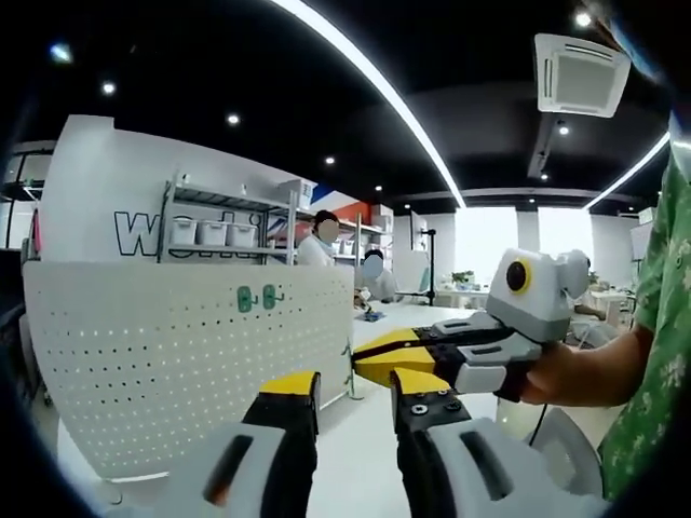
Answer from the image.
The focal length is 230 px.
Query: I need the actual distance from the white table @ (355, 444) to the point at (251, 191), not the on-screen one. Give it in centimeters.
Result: ~315.7 centimeters.
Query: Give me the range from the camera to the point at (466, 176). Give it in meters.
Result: ~3.896 meters.
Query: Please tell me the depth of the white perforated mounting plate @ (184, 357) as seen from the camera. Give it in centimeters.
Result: ~25.1 centimeters.
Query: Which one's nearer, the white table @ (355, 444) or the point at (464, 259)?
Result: The white table @ (355, 444).
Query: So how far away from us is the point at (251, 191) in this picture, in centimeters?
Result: ~284.0 centimeters.
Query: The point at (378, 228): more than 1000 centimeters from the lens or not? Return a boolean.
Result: False
